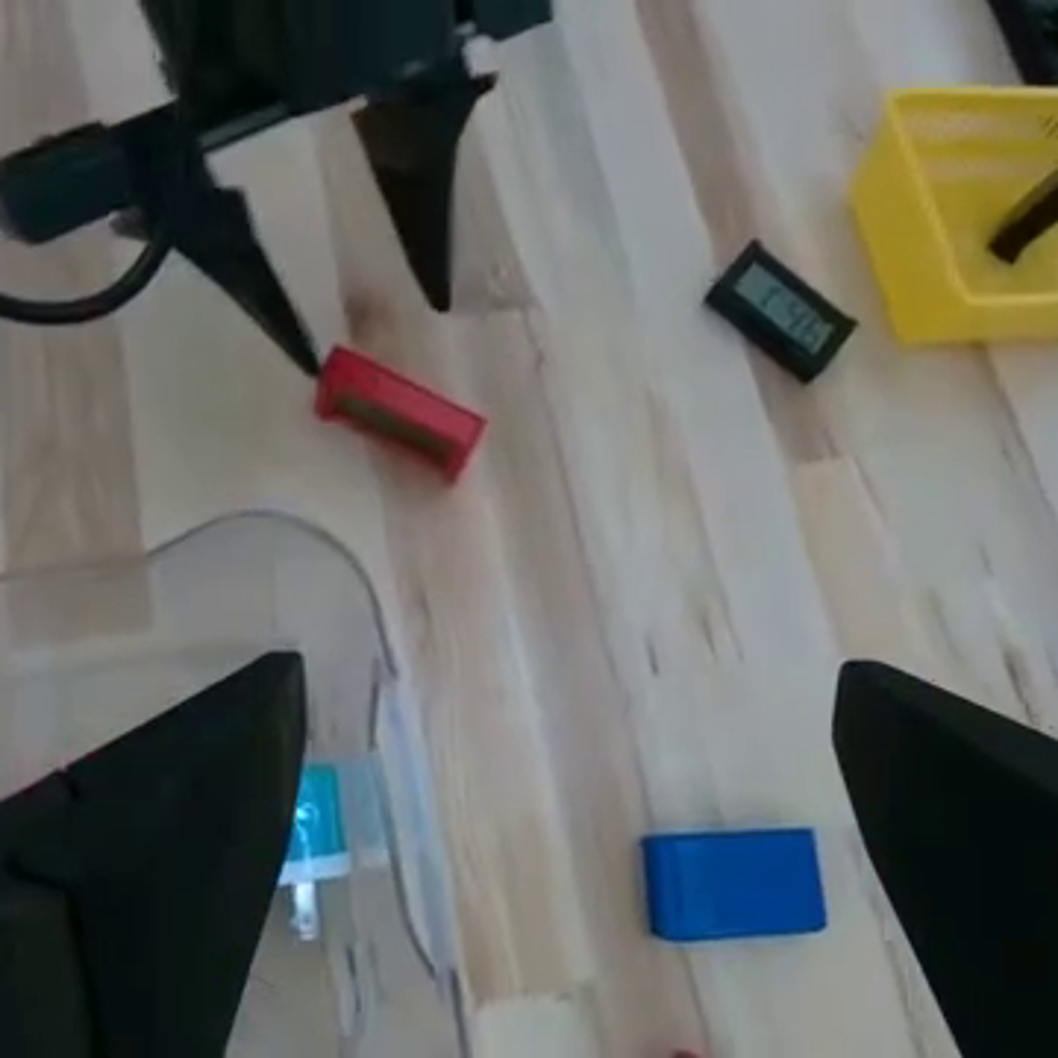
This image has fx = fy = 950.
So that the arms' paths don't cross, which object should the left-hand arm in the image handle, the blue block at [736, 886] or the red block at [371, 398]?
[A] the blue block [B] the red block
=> B
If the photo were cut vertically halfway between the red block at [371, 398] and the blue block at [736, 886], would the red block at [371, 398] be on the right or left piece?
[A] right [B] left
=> B
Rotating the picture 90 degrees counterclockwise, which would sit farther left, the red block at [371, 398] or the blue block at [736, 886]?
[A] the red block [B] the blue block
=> A
